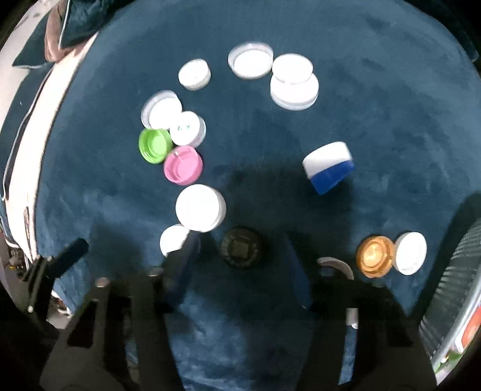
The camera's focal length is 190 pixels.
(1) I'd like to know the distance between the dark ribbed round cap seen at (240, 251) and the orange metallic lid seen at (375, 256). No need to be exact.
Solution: The distance is about 9 cm.
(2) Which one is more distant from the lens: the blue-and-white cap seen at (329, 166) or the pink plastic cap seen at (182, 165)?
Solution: That would be the pink plastic cap.
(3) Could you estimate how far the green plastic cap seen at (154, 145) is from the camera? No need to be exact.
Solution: It's about 14 cm away.
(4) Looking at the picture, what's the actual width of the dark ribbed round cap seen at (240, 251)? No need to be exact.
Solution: Approximately 3 cm.
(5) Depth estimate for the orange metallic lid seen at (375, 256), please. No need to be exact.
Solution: I'd estimate 9 cm.
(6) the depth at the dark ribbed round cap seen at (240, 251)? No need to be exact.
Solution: I'd say 11 cm.
